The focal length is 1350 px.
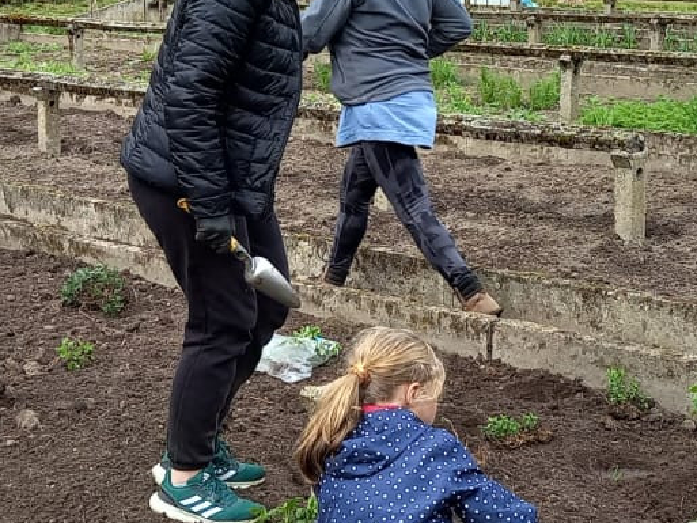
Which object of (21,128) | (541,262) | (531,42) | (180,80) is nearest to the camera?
(180,80)

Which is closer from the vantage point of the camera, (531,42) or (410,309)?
(410,309)

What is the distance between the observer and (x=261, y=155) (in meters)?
3.82

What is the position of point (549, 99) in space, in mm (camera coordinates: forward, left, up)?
(11183, -1671, 1343)

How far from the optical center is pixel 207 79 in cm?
358

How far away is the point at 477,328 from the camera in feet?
17.2

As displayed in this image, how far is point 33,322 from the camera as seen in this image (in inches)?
231

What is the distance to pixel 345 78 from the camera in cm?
564

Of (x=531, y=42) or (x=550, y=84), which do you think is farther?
(x=531, y=42)

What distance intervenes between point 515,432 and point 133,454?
1.29 meters

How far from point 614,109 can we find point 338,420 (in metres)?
8.03

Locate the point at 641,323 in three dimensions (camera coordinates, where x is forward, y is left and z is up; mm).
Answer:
(5329, -1160, -247)

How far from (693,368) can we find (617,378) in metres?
0.28

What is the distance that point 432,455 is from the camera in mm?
3074

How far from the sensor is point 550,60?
11.8m

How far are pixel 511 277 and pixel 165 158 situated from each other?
2.38m

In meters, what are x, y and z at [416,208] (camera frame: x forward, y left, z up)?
(5.60, -0.28, 0.22)

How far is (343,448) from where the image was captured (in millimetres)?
3121

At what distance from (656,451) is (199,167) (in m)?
1.87

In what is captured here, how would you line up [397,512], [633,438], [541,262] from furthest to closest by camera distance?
[541,262] → [633,438] → [397,512]

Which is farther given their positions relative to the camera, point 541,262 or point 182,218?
point 541,262

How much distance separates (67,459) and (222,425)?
665mm

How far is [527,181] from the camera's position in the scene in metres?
8.72
